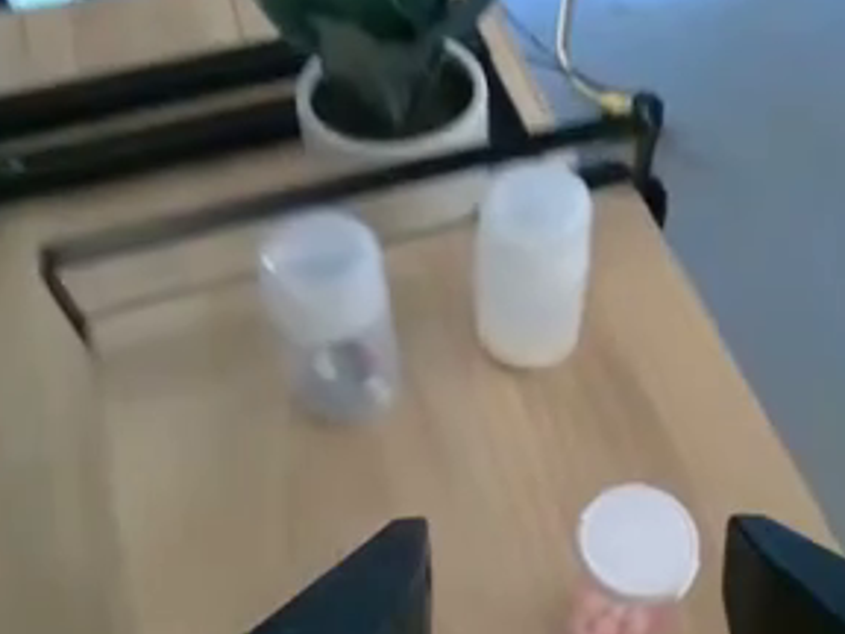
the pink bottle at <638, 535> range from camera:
8 inches.
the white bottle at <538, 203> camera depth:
10 inches.
